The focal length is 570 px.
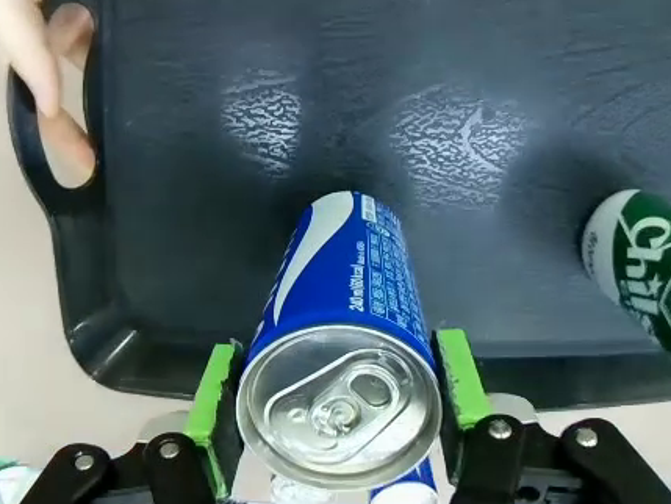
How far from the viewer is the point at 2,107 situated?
42.2cm

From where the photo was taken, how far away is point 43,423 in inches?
21.36

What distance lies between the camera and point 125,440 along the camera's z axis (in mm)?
549

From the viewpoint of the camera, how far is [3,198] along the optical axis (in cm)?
45.1

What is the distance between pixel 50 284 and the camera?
483 mm

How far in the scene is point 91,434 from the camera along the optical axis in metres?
0.546

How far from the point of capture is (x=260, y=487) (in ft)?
1.875

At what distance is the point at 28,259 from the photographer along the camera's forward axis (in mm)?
473

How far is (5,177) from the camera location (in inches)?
17.49
